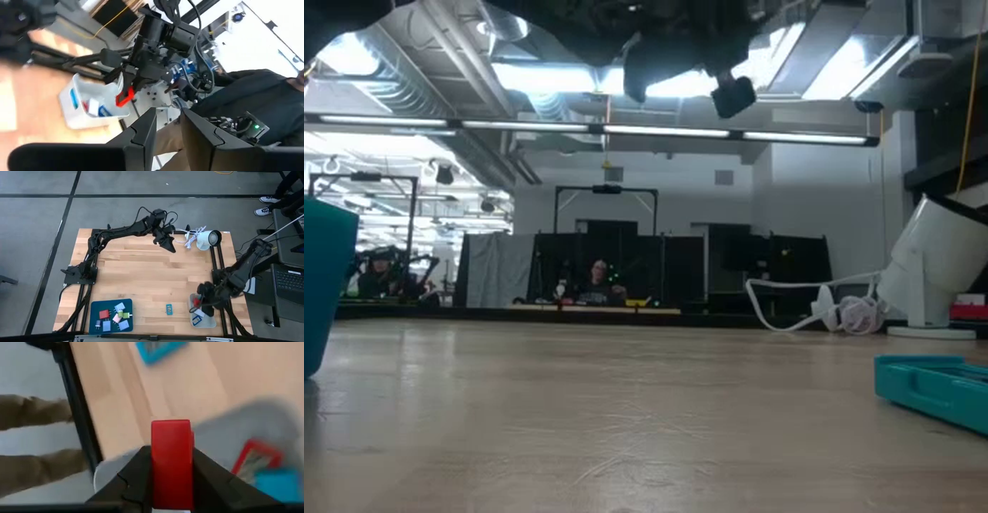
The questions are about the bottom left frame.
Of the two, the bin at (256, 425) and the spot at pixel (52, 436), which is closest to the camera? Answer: the bin at (256, 425)
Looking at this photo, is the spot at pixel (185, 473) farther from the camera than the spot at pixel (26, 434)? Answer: nope
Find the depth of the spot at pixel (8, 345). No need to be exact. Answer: 163 cm
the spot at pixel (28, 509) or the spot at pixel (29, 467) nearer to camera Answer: the spot at pixel (28, 509)
